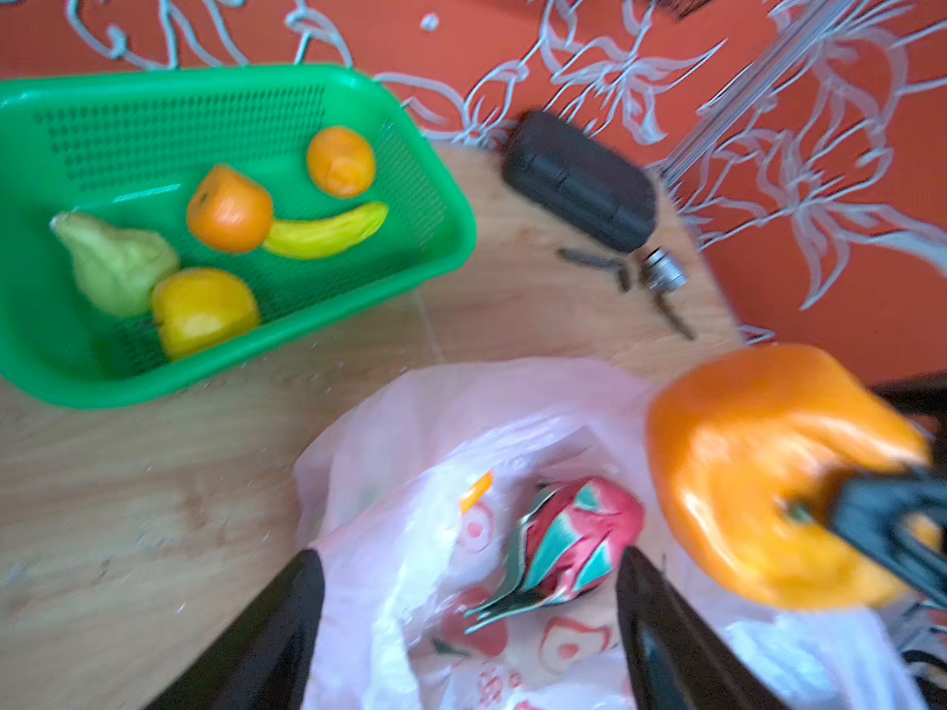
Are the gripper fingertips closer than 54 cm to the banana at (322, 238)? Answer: Yes.
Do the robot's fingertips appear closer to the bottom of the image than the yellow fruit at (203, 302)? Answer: Yes.
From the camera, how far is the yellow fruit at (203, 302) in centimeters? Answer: About 30.4 cm.
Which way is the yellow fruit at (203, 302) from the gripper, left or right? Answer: Left.
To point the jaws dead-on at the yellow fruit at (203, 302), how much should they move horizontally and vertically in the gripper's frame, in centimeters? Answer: Left by 19.8 cm, then down by 2.3 cm.
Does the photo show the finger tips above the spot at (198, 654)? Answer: Yes.
